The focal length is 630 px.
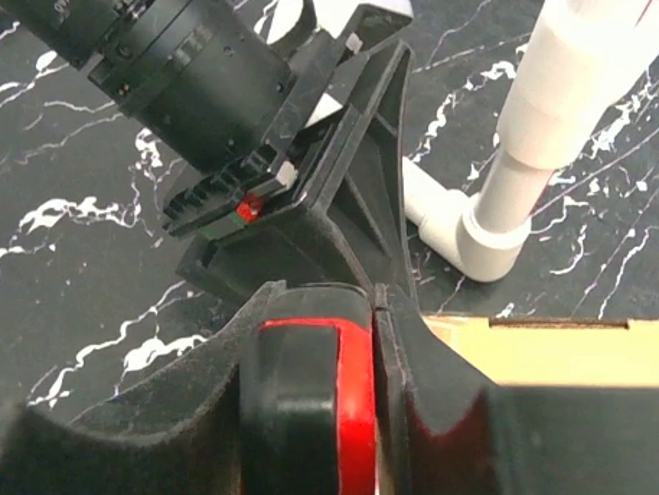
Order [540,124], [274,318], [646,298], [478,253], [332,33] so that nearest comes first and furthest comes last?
[274,318], [540,124], [332,33], [478,253], [646,298]

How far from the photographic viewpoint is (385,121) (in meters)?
0.248

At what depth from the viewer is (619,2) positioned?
16.9 cm

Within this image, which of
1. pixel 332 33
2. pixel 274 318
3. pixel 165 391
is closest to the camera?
pixel 165 391

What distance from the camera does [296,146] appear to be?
0.234 meters

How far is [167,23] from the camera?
20.7 cm

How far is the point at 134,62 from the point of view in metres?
0.211

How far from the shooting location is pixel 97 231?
353 mm

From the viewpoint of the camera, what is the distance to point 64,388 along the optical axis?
31.1 centimetres

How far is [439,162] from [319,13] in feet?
0.431

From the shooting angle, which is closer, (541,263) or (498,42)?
(541,263)

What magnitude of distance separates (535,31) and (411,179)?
144 mm

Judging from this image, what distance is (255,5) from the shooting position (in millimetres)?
445

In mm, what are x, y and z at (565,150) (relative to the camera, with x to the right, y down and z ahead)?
(87, -35, 223)

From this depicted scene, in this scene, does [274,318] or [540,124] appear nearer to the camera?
[274,318]

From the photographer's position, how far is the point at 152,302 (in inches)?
13.09

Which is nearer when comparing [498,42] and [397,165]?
[397,165]

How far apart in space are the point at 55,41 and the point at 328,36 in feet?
0.325

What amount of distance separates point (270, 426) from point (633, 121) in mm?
379

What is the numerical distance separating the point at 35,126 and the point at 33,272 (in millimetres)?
102

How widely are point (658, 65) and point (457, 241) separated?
0.228 meters

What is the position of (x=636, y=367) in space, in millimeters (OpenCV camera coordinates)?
(124, 48, 247)

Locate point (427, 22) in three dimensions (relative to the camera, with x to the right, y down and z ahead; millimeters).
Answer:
(70, -160, 435)
